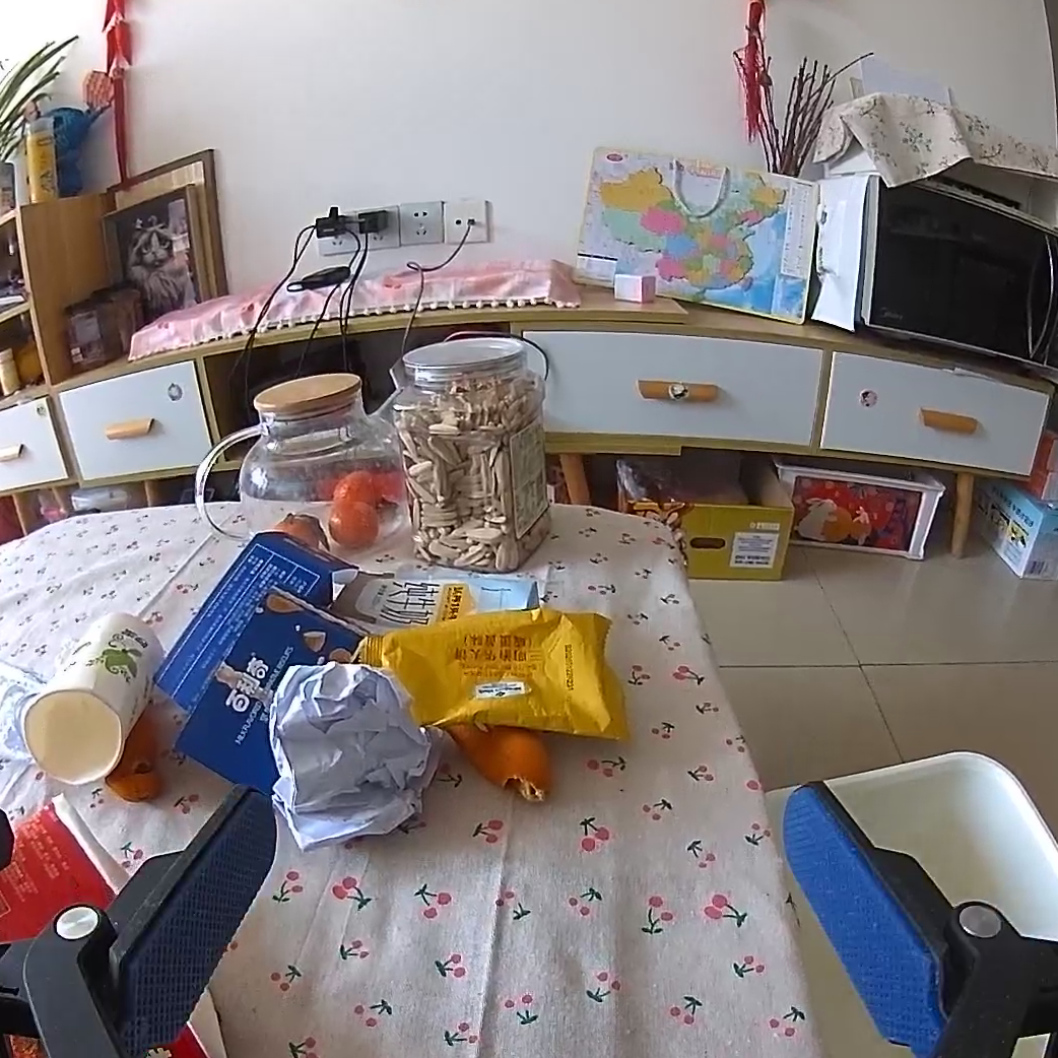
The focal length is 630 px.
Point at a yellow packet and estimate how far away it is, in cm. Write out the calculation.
Pixel: (502, 667)
Opposite edges: (357, 656), (614, 676)
Apparent size = √((614 − 357)² + (676 − 656)²) = 258 px
True size ≈ 12.6 cm
Depth = focal length × true size / apparent size = 630 × 12.6 / 258 = 30.8 cm
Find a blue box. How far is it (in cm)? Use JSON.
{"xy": [225, 732], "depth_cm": 25.7}
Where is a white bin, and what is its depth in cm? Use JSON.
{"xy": [959, 809], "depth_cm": 34.3}
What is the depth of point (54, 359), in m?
0.88
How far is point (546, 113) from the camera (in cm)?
85.0
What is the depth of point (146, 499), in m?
1.07
